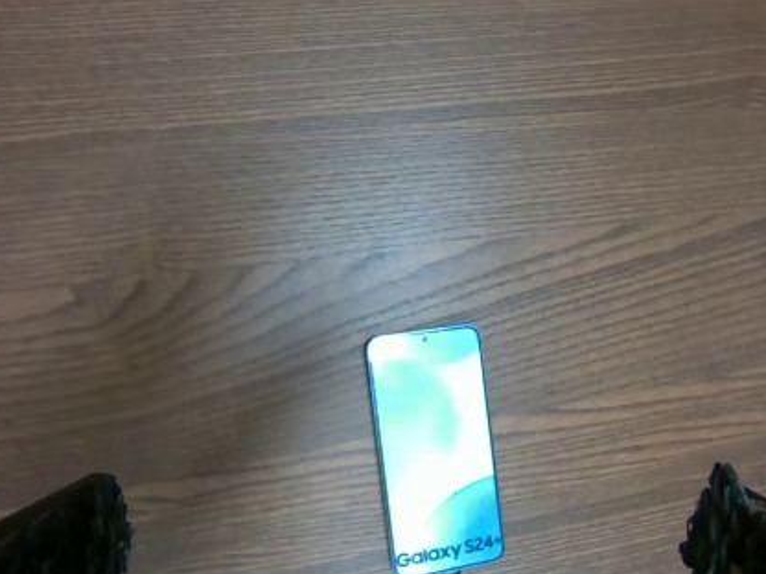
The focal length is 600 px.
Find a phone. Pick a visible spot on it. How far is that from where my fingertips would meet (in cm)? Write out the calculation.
Where the fingertips would meet: pixel (413, 509), depth ~ 9.5 cm
Phone: pixel (437, 459), depth ~ 39.0 cm
Forward = object depth - fingertip depth = 39.0 - 9.5 = 29.5 cm
Right of the fingertips ~ 1.3 cm
Down from the fingertips ~ 7.1 cm
Total distance = sqrt(forward**2 + right**2 + down**2) = sqrt(29.5**2 + 1.3**2 + 7.1**2) = 30.4 cm
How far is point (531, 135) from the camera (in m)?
0.417
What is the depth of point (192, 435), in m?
0.366
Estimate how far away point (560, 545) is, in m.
0.416
